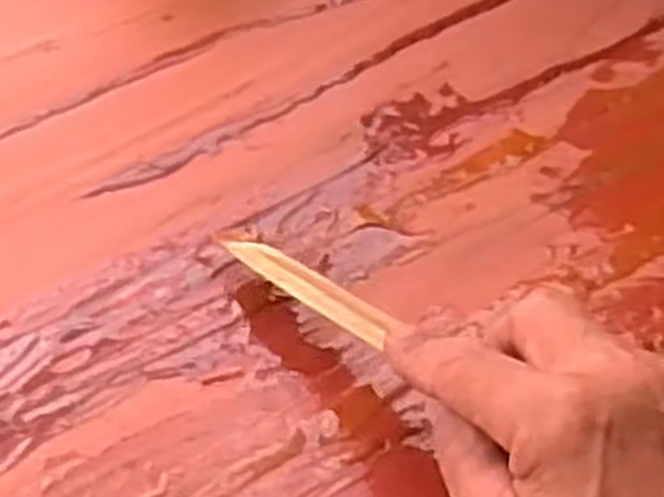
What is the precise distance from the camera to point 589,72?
55.0 cm

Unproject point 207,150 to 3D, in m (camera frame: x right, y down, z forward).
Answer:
(-0.063, -0.049, 0.503)

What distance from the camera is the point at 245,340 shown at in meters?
0.444

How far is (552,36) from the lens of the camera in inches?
22.29

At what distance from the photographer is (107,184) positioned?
19.31 inches

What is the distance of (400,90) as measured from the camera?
0.538 metres

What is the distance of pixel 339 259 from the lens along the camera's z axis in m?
0.468

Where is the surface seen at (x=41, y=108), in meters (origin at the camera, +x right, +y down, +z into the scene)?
(-0.154, -0.074, 0.520)

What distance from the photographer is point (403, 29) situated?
0.566 m

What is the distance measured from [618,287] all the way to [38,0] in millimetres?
350

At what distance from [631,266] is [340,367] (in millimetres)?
142

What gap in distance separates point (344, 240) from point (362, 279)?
0.023 metres

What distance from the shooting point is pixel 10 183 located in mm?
490

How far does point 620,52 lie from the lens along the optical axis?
0.560 meters

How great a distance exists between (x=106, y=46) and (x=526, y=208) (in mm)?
242

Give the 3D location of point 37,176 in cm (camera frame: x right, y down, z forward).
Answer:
(-14.8, -3.6, 49.3)

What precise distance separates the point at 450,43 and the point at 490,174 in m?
0.094
